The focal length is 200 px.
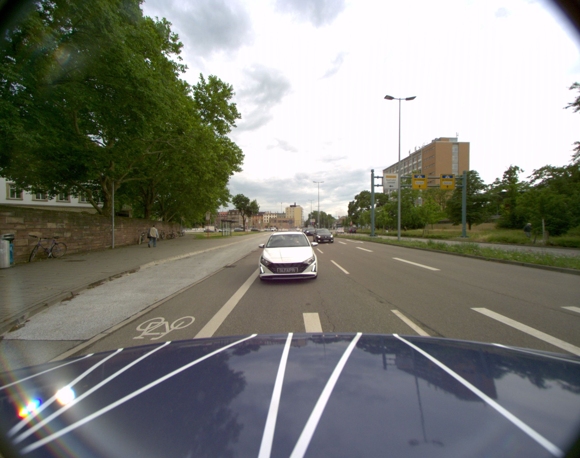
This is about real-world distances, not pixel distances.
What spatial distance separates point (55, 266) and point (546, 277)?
17124 mm

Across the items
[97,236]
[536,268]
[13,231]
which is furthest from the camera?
[97,236]

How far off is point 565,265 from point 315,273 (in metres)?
8.59

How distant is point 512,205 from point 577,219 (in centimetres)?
1572

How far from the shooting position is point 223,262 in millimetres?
10574

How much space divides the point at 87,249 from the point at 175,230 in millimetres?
20817

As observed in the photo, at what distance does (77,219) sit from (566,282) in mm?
19715

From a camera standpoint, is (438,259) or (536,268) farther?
(438,259)

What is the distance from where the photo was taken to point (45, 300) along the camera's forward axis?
4661 mm

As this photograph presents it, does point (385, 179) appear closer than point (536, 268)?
No

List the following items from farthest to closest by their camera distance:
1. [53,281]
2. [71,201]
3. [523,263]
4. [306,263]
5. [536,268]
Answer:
[71,201]
[523,263]
[536,268]
[53,281]
[306,263]

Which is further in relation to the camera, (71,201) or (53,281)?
(71,201)

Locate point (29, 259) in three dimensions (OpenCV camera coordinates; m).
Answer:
(-10.97, 1.18, 8.54)

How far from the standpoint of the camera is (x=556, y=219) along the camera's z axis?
21060mm

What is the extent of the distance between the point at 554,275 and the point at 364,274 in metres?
5.44

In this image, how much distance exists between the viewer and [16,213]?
808 centimetres

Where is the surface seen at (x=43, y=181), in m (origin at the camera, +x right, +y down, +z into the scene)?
(-15.09, -3.06, 12.42)

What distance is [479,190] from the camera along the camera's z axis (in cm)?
3549

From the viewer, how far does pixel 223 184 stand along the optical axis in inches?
904

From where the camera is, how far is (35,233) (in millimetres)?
8795

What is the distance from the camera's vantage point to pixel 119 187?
15.2m

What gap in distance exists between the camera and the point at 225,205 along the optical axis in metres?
30.9

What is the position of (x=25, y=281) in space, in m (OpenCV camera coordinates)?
(-7.83, 1.48, 6.01)
